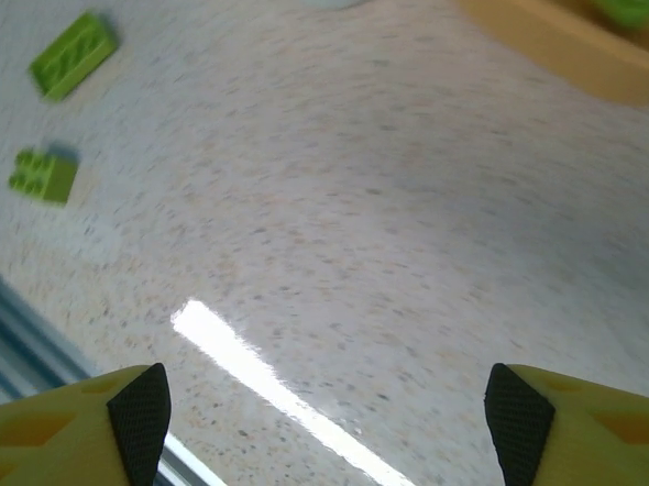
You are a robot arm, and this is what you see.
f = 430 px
Suppose you drive the end effector forward by 0.2 metres. Would you still come up short of the orange tray at (540, 34)? Reply YES or NO. Answer: NO.
I'm trying to aim at the orange tray at (540, 34) — tell me the sideways and up/down shift. (in meters) Answer: Right by 0.09 metres; up by 0.06 metres.
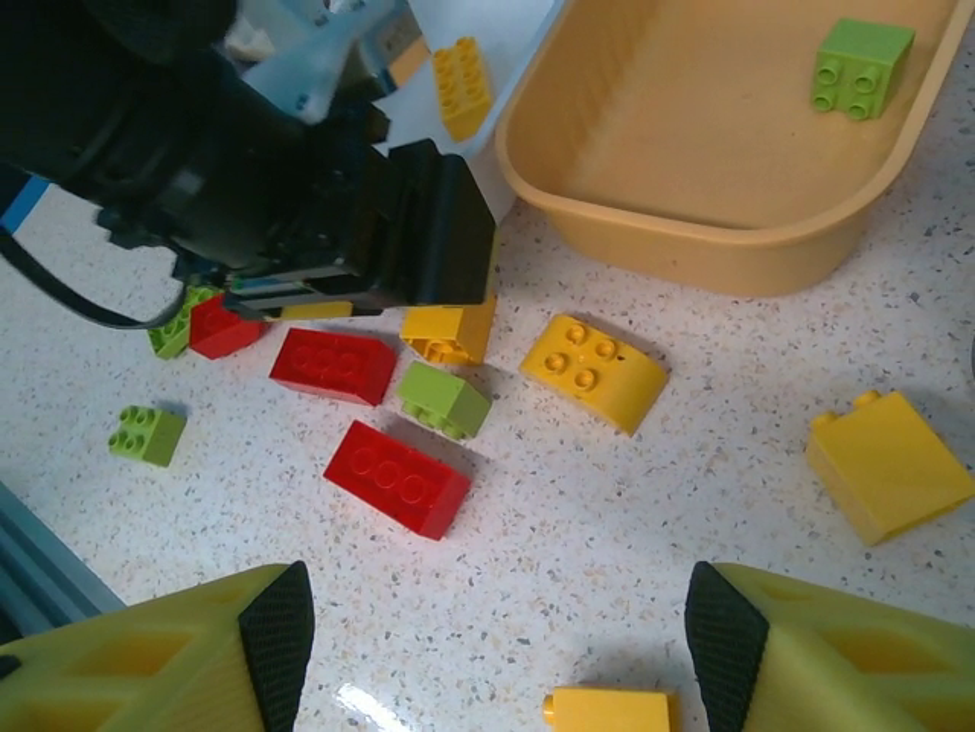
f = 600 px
Suppose you drive the end effector forward by 0.13 metres. Would you still come up short of the small yellow brick? Reply YES or NO. Answer: NO.
I'm trying to aim at the small yellow brick — tell me the sideways and up/down shift. (in meters) Answer: Right by 0.04 metres; down by 0.11 metres.
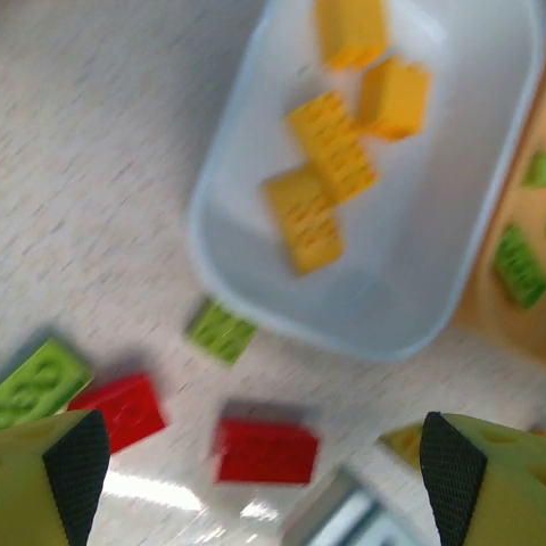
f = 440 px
Suppose you drive the end effector forward by 0.07 metres. Would you still come up short of the red brick at (264, 451)? Reply YES or NO. Answer: YES.
I'm trying to aim at the red brick at (264, 451) — tell me the sideways and up/down shift. (in meters) Answer: Right by 0.00 metres; down by 0.14 metres.
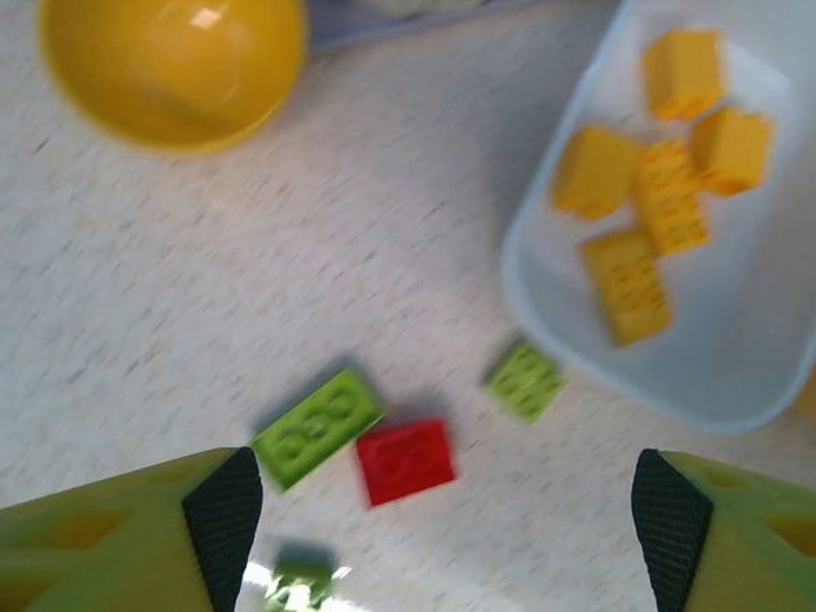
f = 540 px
Suppose you drive the end effector forward by 0.3 metres. Would you still come up short of the white tray at (782, 268)? Reply YES or NO. Answer: NO.
